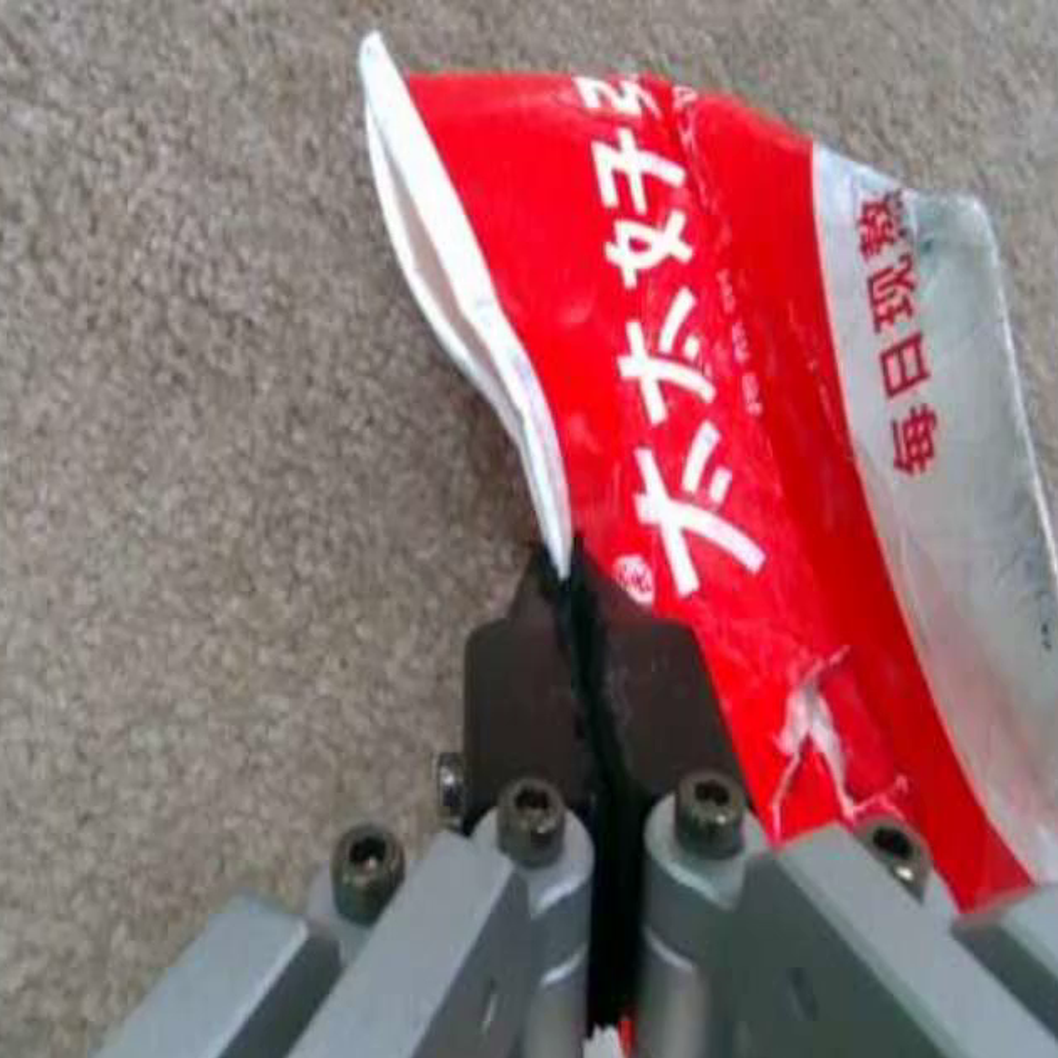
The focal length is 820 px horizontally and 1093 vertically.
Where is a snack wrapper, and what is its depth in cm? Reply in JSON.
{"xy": [734, 341], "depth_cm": 14.3}
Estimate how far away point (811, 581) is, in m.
0.138
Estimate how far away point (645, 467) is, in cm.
13.9
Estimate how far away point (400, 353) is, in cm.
14.9
